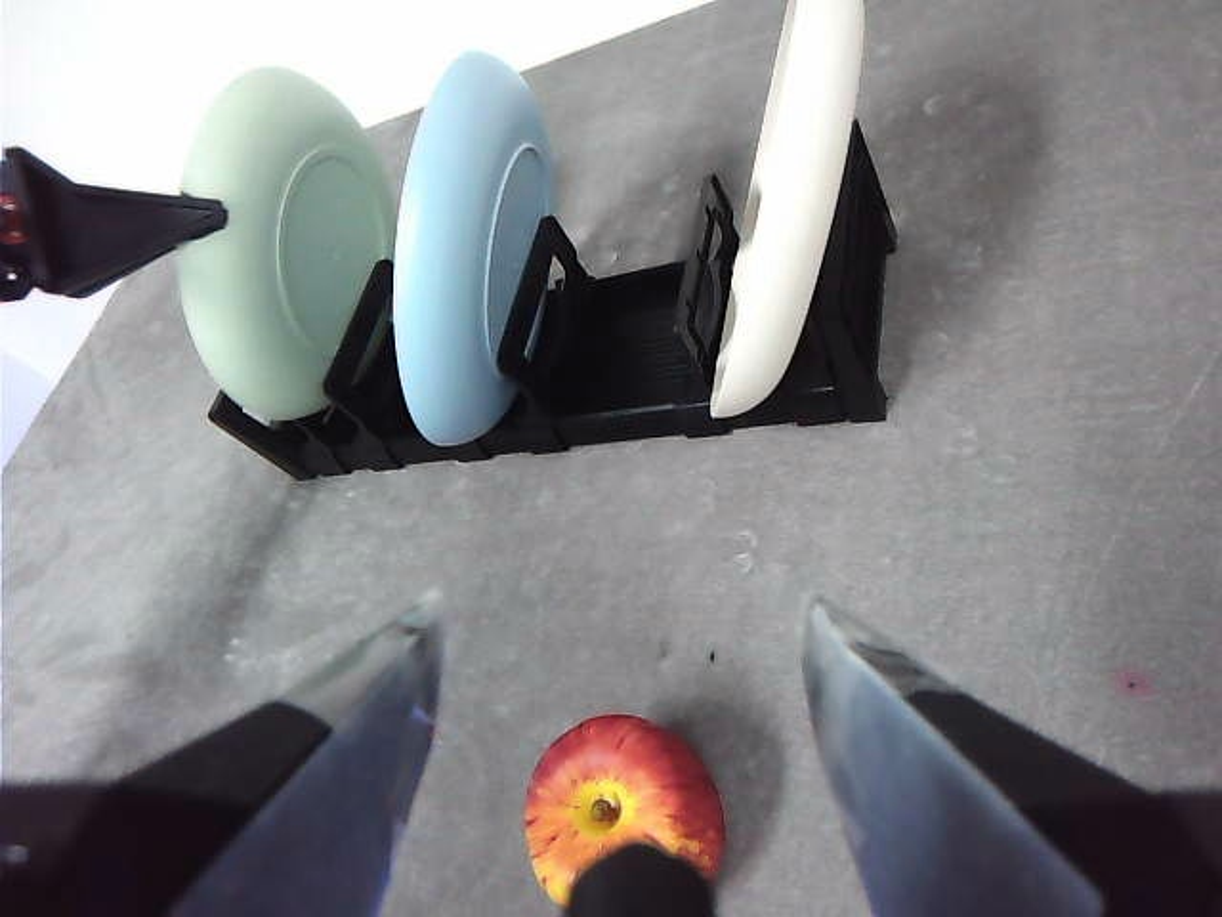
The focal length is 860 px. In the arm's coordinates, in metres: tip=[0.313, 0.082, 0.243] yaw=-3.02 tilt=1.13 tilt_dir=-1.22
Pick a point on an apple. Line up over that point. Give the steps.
Apple: pixel (621, 805)
Going straight down, the gripper lands: below the image
Offset right in the image ≈ -0.080 m
Offset up in the image ≈ 0.035 m
Image right, in the arm's axes = (cos(yaw), sin(yaw)) = (cos(-3.02), sin(-3.02)) = (-0.993, -0.121)
Image up, in the arm's axes = (-sin(yaw), cos(yaw)) = (0.121, -0.993)
Move = offset right * image right + offset up * image up = -0.080 * (-0.993, -0.121) + 0.035 * (0.121, -0.993) = (0.084, -0.025) m
Target = tip + move = (0.313, 0.082) + (0.084, -0.025) = (0.397, 0.057) m
Length of the move = sqrt(0.084^2 + (-0.025)^2) = 0.088 m
Lined up before moving (within 0.02 m)? 0.088 >= 0.02, so no
